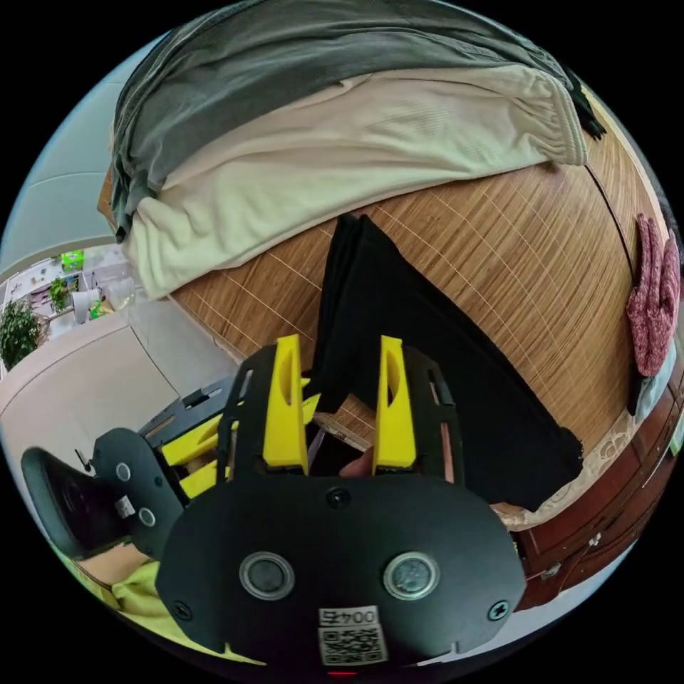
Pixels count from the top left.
(1) Please estimate how far the spot at pixel [251, 296] lies from the spot at pixel [315, 279]. Measure in centimetres.
Solution: 9.0 cm.
(2) please estimate depth for the spot at pixel [375, 327]
Measure in centimetres.
Solution: 22.0 cm.
(3) what depth is the spot at pixel [251, 296] at
Measure in centimetres.
Solution: 23.8 cm.
(4) For this image, determine the depth of the spot at pixel [201, 192]. Measure in centimetres.
Solution: 17.2 cm.
(5) How far is the spot at pixel [190, 234] from me, looking through this camera? Measure in centimetres.
Solution: 20.3 cm.
(6) Which sits in front relative to the camera, the spot at pixel [260, 272] or the spot at pixel [196, 315]?
Solution: The spot at pixel [260, 272].
